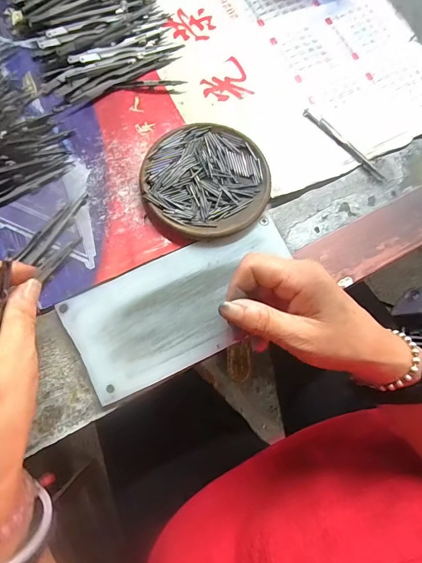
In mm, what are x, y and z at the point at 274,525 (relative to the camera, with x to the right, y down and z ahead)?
(60, 229, 339)

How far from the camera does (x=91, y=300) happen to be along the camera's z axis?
0.984 feet

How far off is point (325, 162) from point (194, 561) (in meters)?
0.41

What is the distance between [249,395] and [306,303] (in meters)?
0.73

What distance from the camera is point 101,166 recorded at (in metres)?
0.34

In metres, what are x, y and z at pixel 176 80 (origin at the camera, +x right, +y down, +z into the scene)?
(-0.034, -0.200, 0.359)

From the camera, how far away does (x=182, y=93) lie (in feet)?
1.19

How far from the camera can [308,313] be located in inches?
9.44

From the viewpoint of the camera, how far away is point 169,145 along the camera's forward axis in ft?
1.08

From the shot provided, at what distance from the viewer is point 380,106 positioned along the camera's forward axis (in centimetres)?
37.2

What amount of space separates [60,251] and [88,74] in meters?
0.18

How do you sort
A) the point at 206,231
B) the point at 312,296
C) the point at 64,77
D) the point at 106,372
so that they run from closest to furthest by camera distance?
the point at 312,296, the point at 106,372, the point at 206,231, the point at 64,77

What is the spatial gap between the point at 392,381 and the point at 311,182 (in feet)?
0.62

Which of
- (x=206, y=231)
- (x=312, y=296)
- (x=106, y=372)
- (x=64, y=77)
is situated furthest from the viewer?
(x=64, y=77)

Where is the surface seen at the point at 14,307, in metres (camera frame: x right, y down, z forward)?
(-0.130, 0.017, 0.238)

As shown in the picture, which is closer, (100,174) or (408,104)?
(100,174)

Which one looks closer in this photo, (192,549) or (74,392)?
(74,392)

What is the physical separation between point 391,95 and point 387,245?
6.69 inches

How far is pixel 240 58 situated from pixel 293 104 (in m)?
0.08

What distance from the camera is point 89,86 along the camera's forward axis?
1.149 feet

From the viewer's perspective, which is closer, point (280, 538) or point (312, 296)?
point (312, 296)

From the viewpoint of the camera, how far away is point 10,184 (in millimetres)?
321

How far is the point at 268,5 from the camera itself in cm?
39.8
